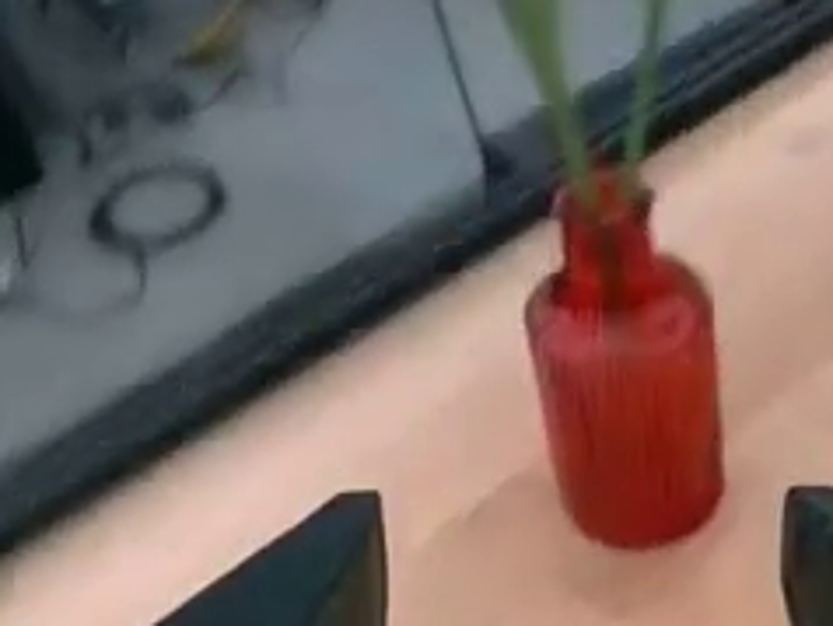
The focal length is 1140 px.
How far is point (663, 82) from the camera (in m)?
0.585
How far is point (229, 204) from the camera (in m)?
2.238
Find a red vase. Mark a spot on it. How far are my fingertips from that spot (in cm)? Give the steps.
Where the fingertips would meet: pixel (576, 552), depth ≈ 11.0 cm
Red vase: pixel (621, 379), depth ≈ 33.9 cm
Forward = object depth - fingertip depth = 33.9 - 11.0 = 22.9 cm
Right of the fingertips ≈ 3.4 cm
Down from the fingertips ≈ -1.2 cm
Distance = sqrt(forward^2 + right^2 + down^2) = sqrt(22.9^2 + 3.4^2 + (-1.2)^2) = 23.2 cm
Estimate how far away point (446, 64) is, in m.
2.527
